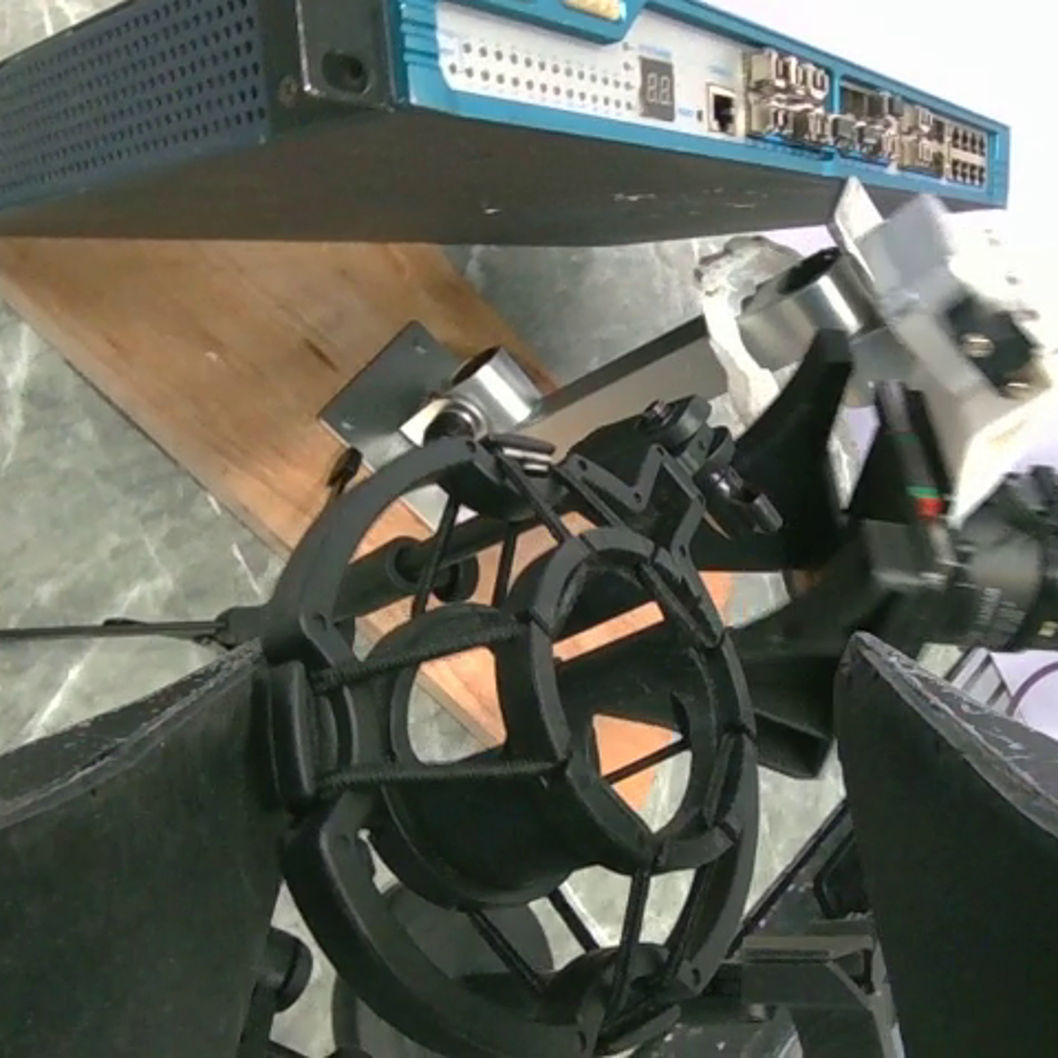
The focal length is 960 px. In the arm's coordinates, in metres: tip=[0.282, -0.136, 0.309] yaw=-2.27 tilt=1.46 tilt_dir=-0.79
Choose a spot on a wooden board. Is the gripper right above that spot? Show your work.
Wooden board: at (219, 331)
Going straight down, the gripper lands at: (65, 894)
Error right in the image ~ -0.010 m, ignoring height (the point only appears right of the landing spot because of the viewpoint)
Error up in the image ~ 0.251 m
Image right, in the arm's axes = (cos(yaw), sin(yaw)) = (cos(-2.27), sin(-2.27)) = (-0.644, -0.765)
Image up, in the arm's axes = (-sin(yaw), cos(yaw)) = (0.765, -0.644)
Move = error right * image right + error up * image up = -0.010 * (-0.644, -0.765) + 0.251 * (0.765, -0.644) = (0.198, -0.154) m
Target = tip + move = (0.282, -0.136) + (0.198, -0.154) = (0.480, -0.290) m
Length of the move = sqrt(0.198**2 + (-0.154)**2) = 0.251 m
Lined up (within 0.02 m)? 0.251 >= 0.02, so no
